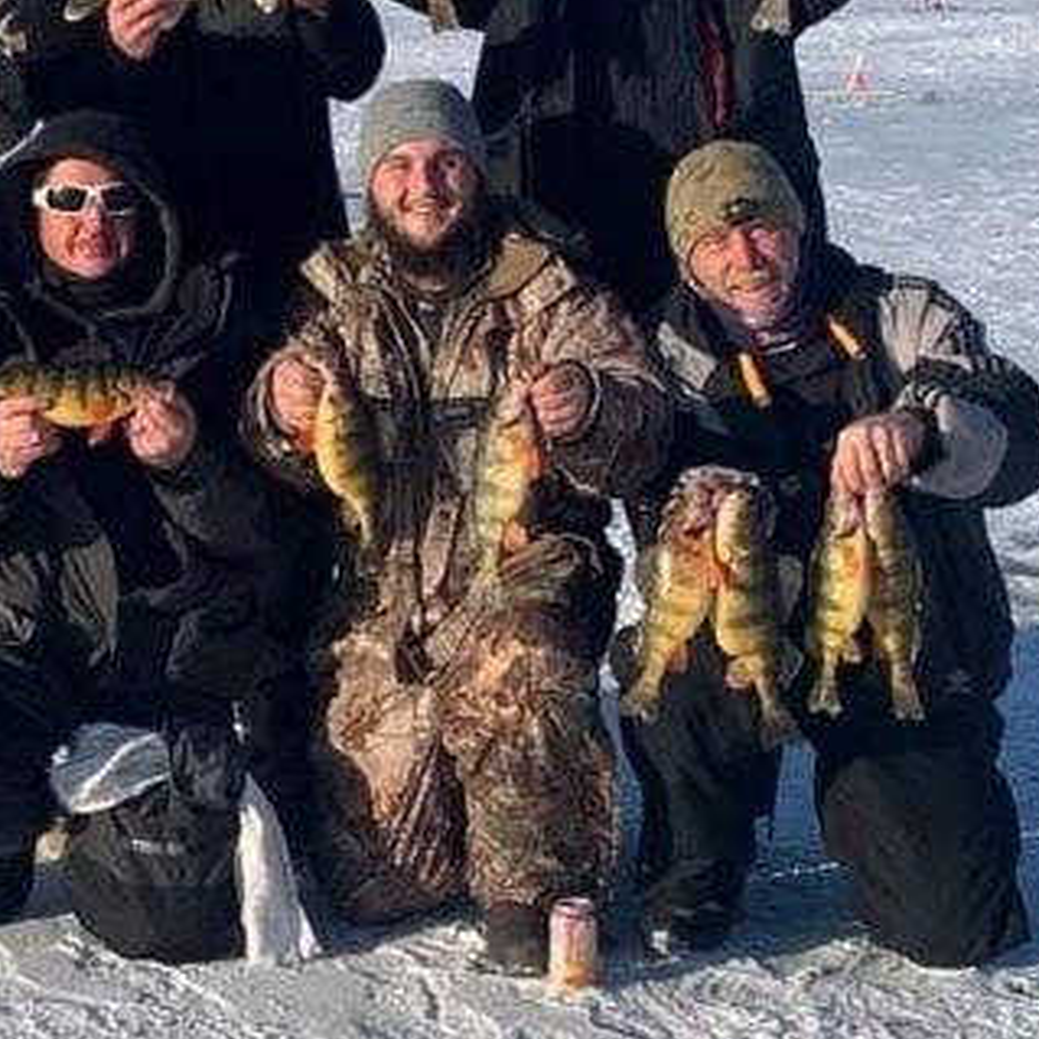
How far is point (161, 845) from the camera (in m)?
4.281
